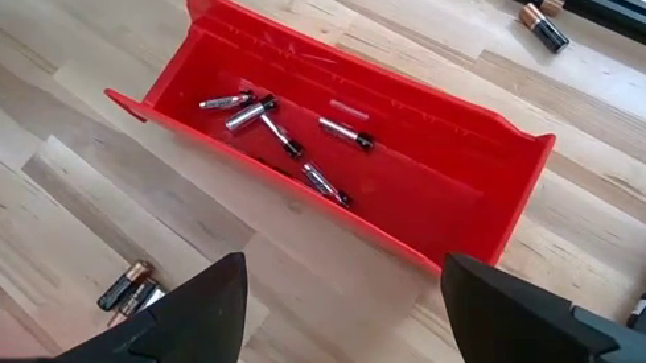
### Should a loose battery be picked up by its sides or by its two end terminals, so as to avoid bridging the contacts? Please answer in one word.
Sides

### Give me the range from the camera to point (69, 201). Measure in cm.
38.7 centimetres

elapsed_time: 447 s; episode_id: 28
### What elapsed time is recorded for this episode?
The recorded elapsed time is 447 s.

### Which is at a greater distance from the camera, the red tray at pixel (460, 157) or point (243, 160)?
the red tray at pixel (460, 157)

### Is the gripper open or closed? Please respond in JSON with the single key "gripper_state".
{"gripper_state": "open"}

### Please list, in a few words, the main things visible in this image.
Red bin, batteries, wooden surface, black gripper fingers

